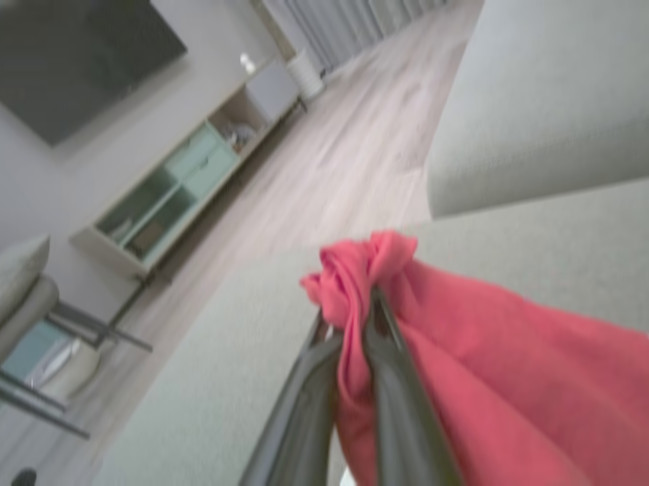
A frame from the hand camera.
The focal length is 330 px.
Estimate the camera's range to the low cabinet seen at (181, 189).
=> 208 cm
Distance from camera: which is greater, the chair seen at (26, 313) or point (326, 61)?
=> Point (326, 61)
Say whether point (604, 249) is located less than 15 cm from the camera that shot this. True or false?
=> False
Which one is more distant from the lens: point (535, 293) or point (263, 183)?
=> Point (263, 183)
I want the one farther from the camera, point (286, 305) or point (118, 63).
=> Point (118, 63)
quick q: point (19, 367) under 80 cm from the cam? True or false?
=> False
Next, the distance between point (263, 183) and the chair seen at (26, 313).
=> 137 cm
